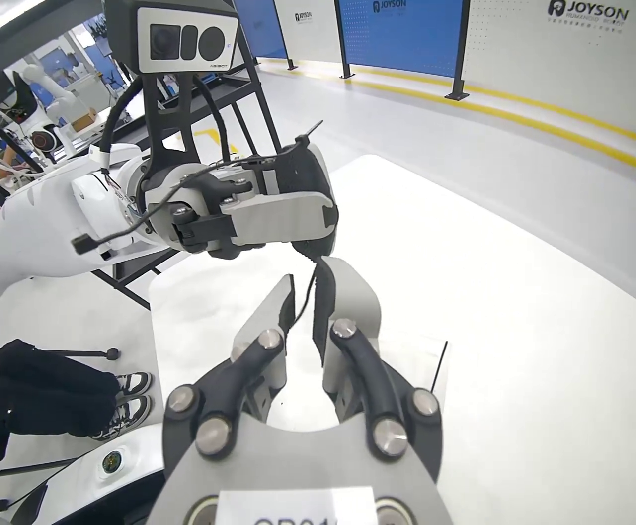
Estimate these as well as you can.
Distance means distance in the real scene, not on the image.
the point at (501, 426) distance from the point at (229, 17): 16 inches
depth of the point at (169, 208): 5 inches
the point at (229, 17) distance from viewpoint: 5 inches
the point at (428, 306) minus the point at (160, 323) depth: -3 inches
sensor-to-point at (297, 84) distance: 97 inches
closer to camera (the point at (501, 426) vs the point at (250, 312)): the point at (501, 426)
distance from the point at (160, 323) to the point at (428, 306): 16 inches
